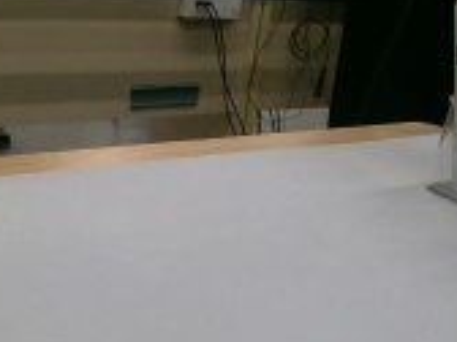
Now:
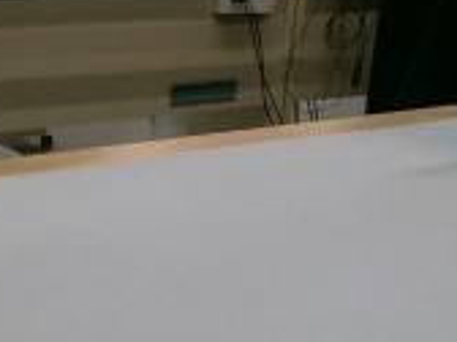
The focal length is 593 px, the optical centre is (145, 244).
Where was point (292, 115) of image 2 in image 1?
[254, 124]
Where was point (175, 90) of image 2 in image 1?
[135, 94]
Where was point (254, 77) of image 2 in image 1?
[216, 83]
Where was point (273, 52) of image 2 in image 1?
[236, 60]
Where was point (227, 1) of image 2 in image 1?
[190, 4]
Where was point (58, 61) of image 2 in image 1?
[14, 57]
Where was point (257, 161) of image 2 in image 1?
[203, 175]
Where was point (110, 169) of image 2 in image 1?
[40, 179]
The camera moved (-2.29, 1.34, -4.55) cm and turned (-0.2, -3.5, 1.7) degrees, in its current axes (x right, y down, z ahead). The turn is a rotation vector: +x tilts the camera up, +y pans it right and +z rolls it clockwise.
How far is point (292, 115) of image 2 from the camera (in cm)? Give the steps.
In image 1: (254, 124)
Lens distortion: small
Corrected for the turn = (254, 124) rotated by (0.2, 3.5, -1.7) degrees = (288, 116)
Parallax in x = 288 - 292 = -4 px, too small to triangulate
Depth ~ 182.3 cm
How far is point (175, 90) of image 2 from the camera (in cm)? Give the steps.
In image 1: (135, 94)
Lens distortion: small
Corrected for the turn = (135, 94) rotated by (0.2, 3.5, -1.7) degrees = (167, 92)
Parallax in x = 167 - 175 = -8 px, too small to triangulate
Depth ~ 164.6 cm
